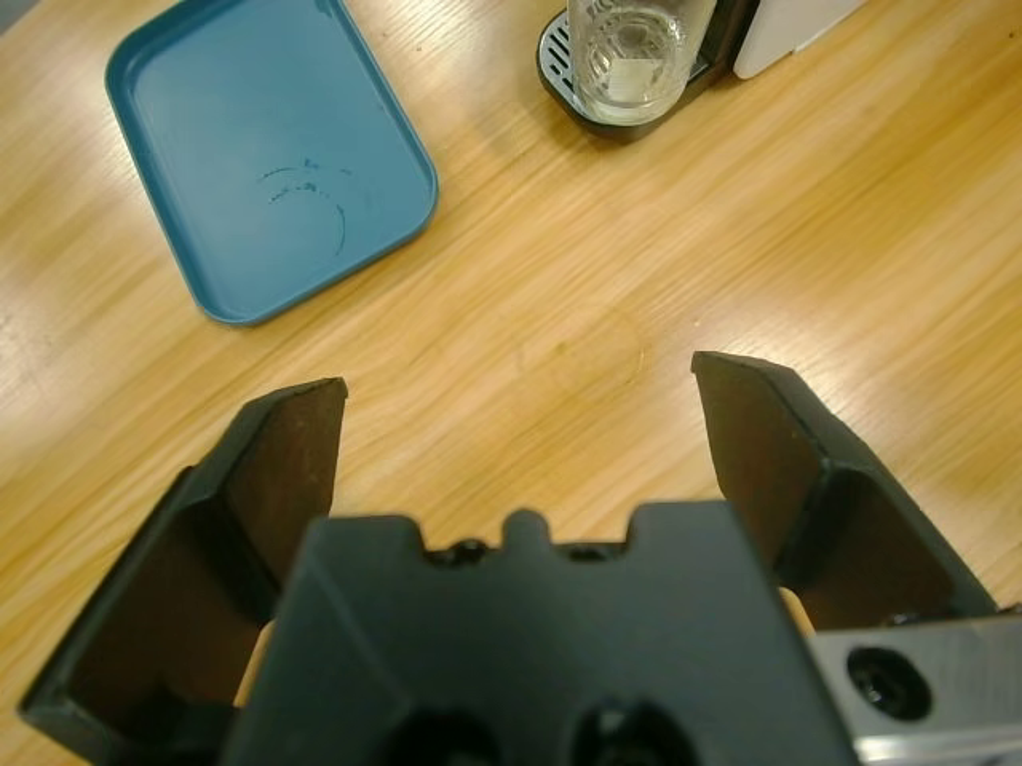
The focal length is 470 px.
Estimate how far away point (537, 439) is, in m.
0.279
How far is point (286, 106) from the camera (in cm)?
31.1
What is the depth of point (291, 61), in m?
0.314
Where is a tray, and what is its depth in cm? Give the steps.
Position in the image: (273, 152)
Endpoints: (151, 201), (381, 73)
Size in pixels = √((381 − 151)² + (201 − 73)²) = 263 px
Real size ≈ 17.1 cm
Distance from the camera = focal length × real size / size in pixels = 470 × 17.1 / 263 = 30.6 cm
